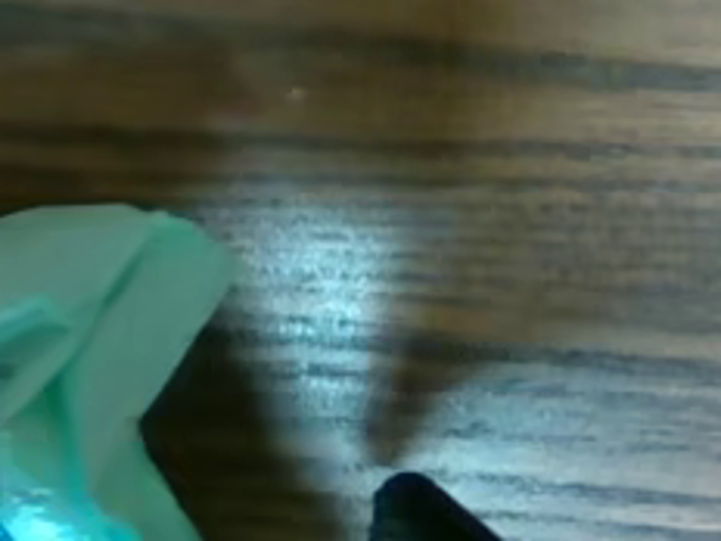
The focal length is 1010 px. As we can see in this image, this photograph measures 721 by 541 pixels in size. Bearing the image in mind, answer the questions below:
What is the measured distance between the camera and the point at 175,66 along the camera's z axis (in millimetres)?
84

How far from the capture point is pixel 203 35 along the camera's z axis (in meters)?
0.08

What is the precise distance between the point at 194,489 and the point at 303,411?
16 mm

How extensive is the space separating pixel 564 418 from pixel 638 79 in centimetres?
3.6

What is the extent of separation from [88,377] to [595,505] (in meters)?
0.06

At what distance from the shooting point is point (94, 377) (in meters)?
0.09

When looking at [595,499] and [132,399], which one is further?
[595,499]

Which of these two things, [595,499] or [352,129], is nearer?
[352,129]

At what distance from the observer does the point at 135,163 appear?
89mm

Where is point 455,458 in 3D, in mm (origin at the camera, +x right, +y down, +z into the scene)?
(9, 19, 109)

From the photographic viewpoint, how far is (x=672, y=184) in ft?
0.30

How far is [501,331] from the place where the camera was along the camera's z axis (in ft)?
0.33

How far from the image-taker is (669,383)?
0.10 meters

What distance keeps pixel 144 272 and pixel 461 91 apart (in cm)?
3.1

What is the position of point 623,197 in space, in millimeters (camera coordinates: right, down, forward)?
(22, -7, 93)

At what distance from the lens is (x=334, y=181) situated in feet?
0.30

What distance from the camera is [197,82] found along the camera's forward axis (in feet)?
0.28

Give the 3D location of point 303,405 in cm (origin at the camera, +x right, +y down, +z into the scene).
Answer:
(-0.6, 1.3, 10.5)
